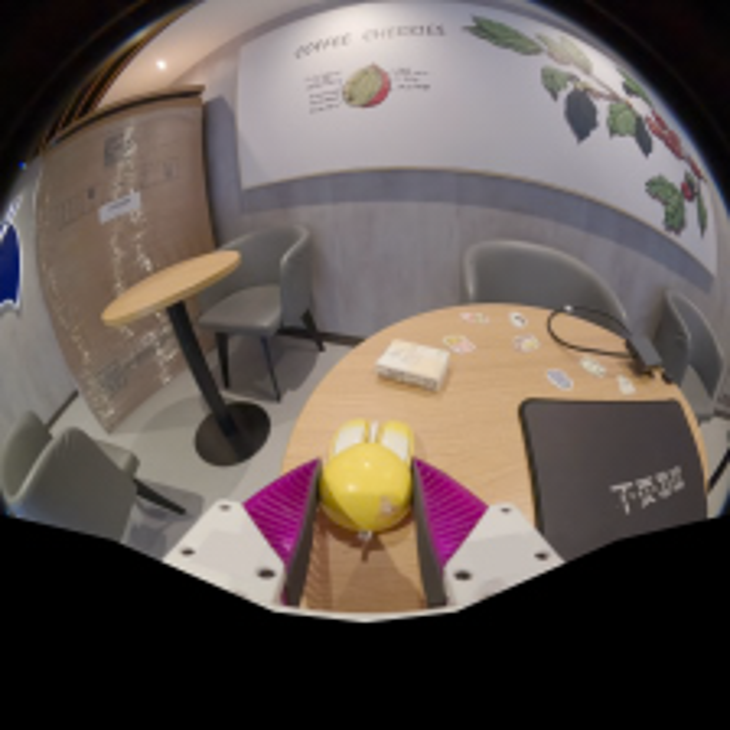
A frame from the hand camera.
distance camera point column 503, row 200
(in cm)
It's about 98.5 centimetres away.
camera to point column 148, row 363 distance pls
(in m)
I'd say 1.450 metres.
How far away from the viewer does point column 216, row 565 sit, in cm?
Maybe 6.0 centimetres.
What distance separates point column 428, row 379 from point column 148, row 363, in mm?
approx 1888 millimetres
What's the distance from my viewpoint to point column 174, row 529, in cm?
Its depth is about 81.3 centimetres.
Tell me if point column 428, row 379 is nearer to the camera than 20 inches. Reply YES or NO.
YES
